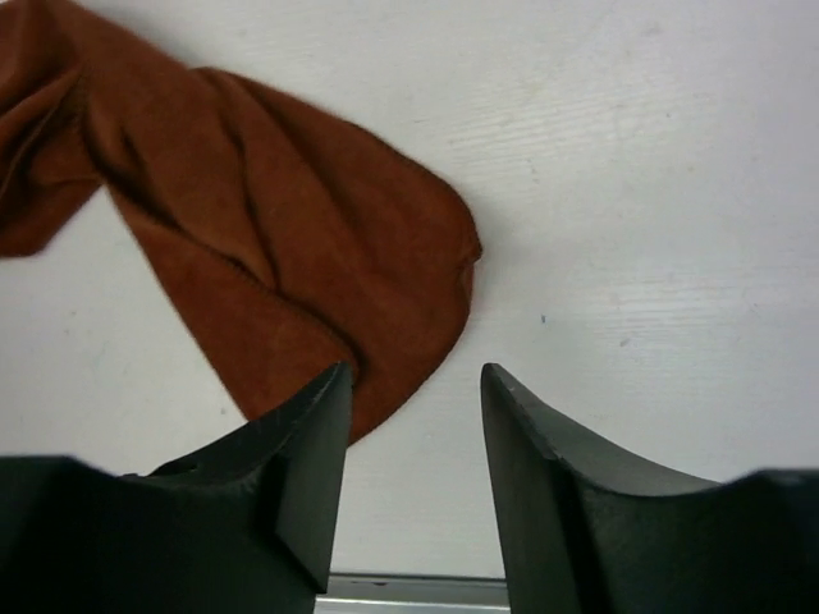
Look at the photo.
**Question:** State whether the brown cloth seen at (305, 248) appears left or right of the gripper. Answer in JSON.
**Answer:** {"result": "left"}

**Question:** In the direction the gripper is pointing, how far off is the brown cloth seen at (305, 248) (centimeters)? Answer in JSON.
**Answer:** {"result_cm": 12.4}

